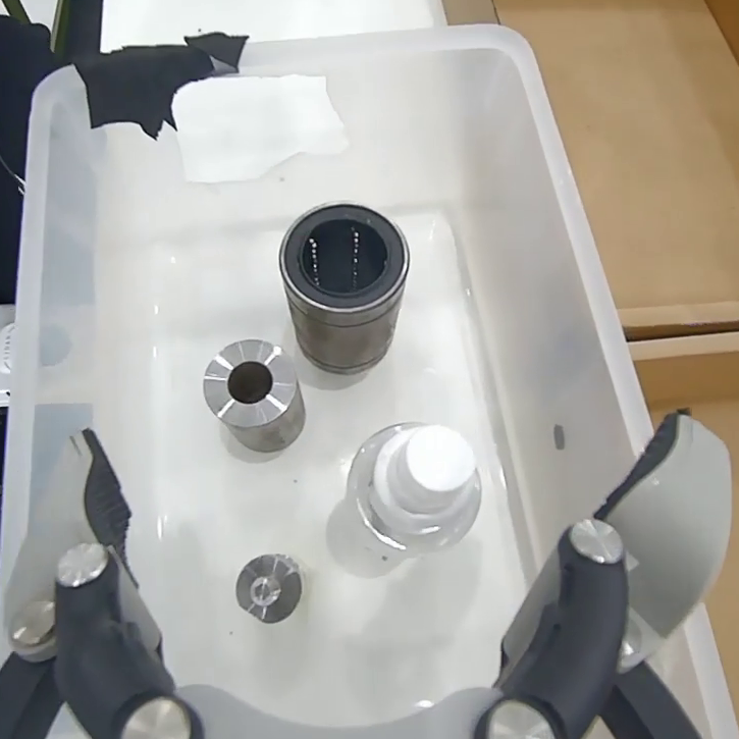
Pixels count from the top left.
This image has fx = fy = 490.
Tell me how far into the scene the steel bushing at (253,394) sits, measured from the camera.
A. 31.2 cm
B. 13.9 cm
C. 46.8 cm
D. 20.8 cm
D

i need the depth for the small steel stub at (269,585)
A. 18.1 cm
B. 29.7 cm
A

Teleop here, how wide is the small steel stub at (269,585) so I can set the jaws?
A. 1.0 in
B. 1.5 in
A

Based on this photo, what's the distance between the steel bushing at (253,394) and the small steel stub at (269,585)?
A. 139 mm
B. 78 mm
B

